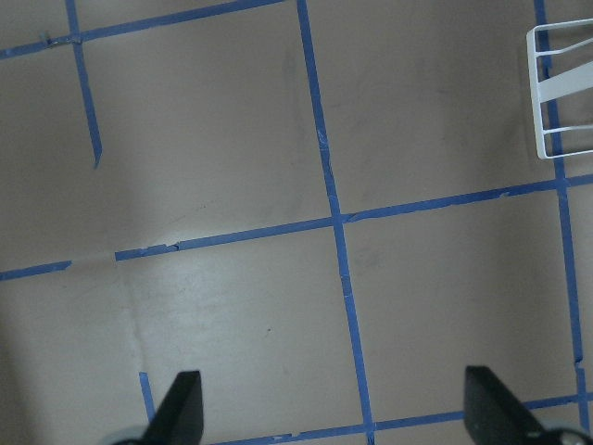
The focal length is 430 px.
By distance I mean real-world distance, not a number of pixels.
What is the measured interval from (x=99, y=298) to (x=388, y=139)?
0.367 metres

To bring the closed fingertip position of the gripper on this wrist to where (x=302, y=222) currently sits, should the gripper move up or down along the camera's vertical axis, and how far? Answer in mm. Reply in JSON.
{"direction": "up", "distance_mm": 58}

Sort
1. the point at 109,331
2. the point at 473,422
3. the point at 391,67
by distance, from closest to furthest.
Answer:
the point at 473,422 → the point at 391,67 → the point at 109,331

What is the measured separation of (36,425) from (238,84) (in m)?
0.464

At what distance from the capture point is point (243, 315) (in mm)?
483

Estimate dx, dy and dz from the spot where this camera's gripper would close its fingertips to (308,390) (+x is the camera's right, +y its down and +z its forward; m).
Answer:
(-0.001, 0.133, 0.328)

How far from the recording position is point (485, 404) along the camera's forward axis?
0.421 feet

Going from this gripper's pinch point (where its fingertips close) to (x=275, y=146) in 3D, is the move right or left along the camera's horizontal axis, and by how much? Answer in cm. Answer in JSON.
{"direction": "left", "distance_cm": 3.6}

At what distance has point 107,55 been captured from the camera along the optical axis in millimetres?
462

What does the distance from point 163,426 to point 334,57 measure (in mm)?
413

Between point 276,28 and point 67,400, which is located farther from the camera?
point 67,400

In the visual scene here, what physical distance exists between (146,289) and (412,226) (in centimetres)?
30.3

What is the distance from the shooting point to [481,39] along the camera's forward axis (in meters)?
0.442

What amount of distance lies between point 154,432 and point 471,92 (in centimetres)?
44.3

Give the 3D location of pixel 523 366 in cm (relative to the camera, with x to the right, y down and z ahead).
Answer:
(24.9, 15.9, 47.4)

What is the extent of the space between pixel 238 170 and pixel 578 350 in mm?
421

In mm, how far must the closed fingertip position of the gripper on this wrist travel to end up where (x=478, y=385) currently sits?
52

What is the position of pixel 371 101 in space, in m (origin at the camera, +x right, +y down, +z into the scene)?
(0.076, -0.127, 0.453)

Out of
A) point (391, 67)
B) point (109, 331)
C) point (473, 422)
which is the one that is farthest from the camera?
point (109, 331)

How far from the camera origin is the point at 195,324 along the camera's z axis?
487mm

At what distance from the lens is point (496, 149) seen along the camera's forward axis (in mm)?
452

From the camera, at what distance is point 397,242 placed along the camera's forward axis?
46.7 centimetres

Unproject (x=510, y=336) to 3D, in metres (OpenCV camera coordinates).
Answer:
(0.233, 0.125, 0.471)

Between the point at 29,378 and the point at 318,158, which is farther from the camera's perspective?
the point at 29,378

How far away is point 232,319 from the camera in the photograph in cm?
48.4

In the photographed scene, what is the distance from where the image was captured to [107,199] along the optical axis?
477 millimetres

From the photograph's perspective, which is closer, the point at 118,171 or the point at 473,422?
the point at 473,422
